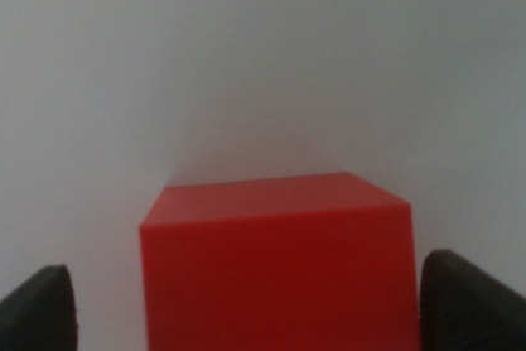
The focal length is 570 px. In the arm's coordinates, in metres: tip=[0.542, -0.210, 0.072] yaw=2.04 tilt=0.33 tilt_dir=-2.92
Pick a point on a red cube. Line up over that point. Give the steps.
Red cube: pixel (279, 259)
Going straight down, the gripper lands at: (254, 303)
Error right in the image ≈ 0.005 m
Error up in the image ≈ 0.011 m
Image right, in the arm's axes = (cos(yaw), sin(yaw)) = (cos(2.04), sin(2.04)) = (-0.452, 0.892)
Image up, in the arm's axes = (-sin(yaw), cos(yaw)) = (-0.892, -0.452)
Move = error right × image right + error up × image up = 0.005 × (-0.452, 0.892) + 0.011 × (-0.892, -0.452) = (-0.012, -0.001) m
New position = tip + move = (0.542, -0.210) + (-0.012, -0.001) = (0.530, -0.211) m
Distance to move = √((-0.012)² + (-0.001)²) = 0.012 m
Lined up to begin with (within 0.02 m)? 0.012 < 0.02, so yes
